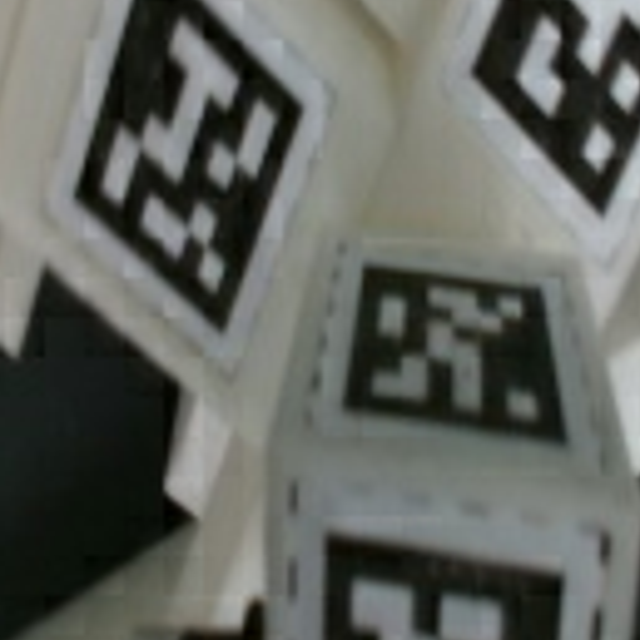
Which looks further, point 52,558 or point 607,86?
point 52,558

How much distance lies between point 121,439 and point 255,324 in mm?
121

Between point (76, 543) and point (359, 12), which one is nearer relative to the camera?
point (359, 12)

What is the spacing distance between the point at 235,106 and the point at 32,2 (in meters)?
0.024

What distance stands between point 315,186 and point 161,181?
1.9 centimetres

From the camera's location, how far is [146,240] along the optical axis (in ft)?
0.335

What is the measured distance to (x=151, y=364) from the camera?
0.210 m

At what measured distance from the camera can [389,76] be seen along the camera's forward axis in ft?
0.324

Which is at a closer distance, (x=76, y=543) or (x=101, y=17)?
(x=101, y=17)

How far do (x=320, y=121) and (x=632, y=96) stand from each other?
39mm

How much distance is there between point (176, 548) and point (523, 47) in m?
0.151

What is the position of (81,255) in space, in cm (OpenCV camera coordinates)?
(-3.0, -0.5, 10.3)

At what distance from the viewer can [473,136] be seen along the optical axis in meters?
0.097

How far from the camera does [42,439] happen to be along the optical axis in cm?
21.6

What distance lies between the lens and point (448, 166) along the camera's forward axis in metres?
0.098

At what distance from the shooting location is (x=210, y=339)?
0.105 m

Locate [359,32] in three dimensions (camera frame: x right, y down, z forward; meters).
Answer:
(0.005, -0.020, 0.098)

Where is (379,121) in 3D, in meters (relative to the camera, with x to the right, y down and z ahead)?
(0.007, -0.014, 0.097)

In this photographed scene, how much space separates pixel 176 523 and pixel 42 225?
0.127 metres

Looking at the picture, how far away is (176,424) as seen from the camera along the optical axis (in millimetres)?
209

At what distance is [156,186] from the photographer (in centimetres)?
10.0
